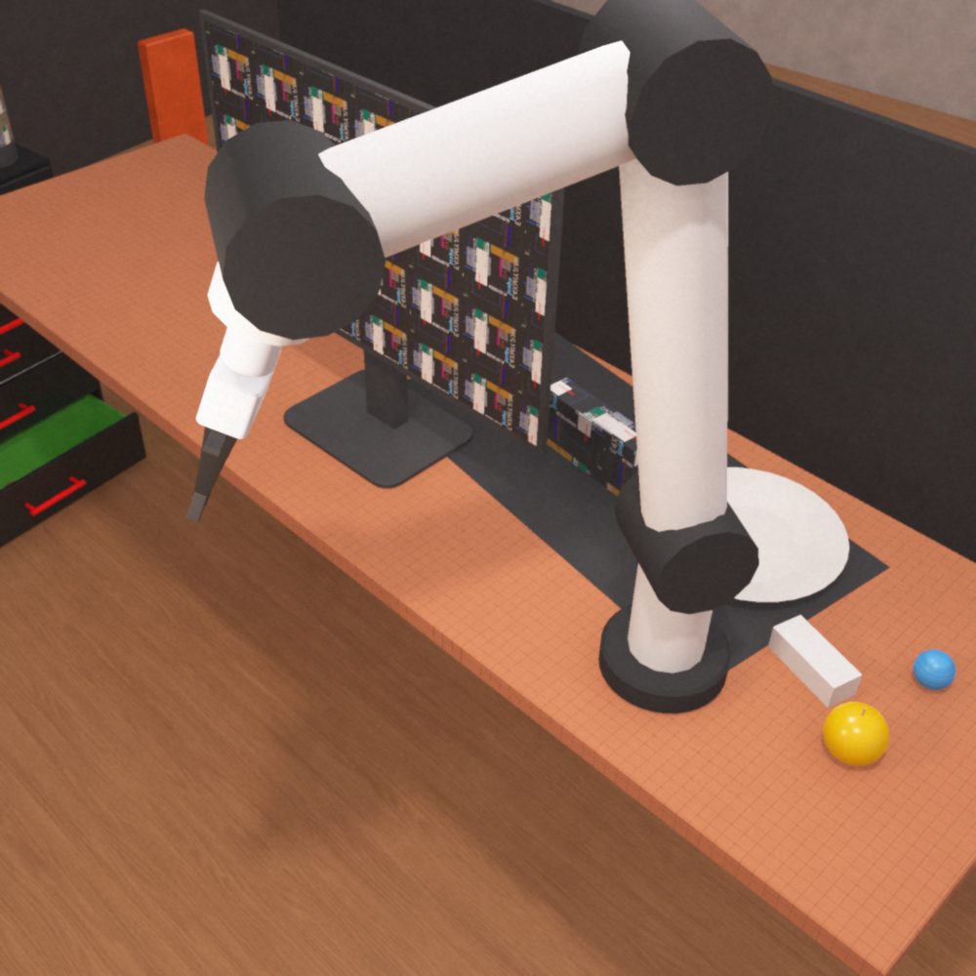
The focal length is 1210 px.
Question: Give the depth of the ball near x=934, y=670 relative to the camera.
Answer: 127 centimeters

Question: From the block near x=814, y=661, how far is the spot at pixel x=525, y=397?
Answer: 42 centimeters

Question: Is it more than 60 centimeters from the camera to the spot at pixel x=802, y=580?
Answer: Yep

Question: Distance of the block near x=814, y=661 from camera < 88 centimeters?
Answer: Nope

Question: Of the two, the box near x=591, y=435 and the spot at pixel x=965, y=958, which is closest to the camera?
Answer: The box near x=591, y=435

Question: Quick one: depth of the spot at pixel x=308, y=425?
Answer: 161 centimeters

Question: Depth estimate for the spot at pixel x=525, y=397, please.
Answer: 136 centimeters

